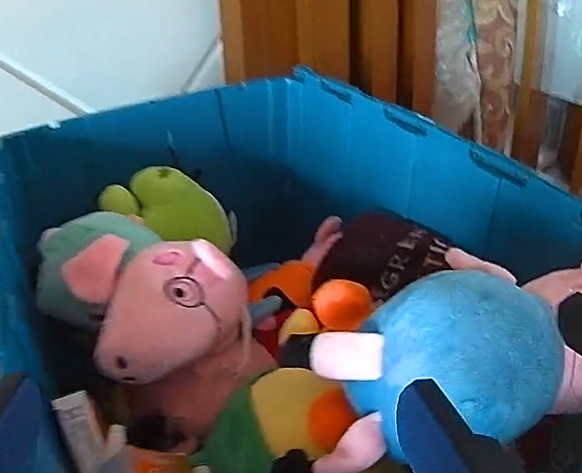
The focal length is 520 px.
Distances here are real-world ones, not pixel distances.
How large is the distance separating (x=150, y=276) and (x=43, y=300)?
0.348 feet

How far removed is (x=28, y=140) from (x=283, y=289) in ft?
1.060

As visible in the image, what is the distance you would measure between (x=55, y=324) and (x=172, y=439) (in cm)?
12.8

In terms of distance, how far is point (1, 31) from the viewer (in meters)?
0.598

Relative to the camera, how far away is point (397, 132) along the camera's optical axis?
1.613ft

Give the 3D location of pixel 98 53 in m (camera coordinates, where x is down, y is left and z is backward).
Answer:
(-0.286, 0.289, -0.716)

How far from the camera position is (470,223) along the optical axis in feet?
1.421

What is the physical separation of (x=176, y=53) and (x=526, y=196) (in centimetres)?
63.7

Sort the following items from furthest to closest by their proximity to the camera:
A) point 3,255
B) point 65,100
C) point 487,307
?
1. point 65,100
2. point 3,255
3. point 487,307

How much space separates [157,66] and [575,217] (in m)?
0.682

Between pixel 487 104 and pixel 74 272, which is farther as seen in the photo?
pixel 487 104

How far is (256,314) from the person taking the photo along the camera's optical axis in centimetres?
38.9

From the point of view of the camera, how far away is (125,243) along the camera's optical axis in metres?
0.349

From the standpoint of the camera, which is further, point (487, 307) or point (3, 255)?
point (3, 255)

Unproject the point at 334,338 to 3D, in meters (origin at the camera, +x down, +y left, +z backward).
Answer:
(0.049, -0.022, -0.246)

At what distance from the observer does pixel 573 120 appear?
1.583m

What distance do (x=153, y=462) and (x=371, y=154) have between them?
1.269 ft

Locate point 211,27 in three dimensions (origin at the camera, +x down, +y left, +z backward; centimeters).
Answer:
(-36.2, 13.0, -83.4)

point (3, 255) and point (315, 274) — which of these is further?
point (315, 274)

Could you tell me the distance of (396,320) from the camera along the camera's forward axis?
0.763 feet

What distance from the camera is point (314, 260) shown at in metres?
0.524

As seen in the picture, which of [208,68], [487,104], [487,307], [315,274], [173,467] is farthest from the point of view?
[487,104]

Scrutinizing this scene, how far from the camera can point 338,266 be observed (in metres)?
0.465
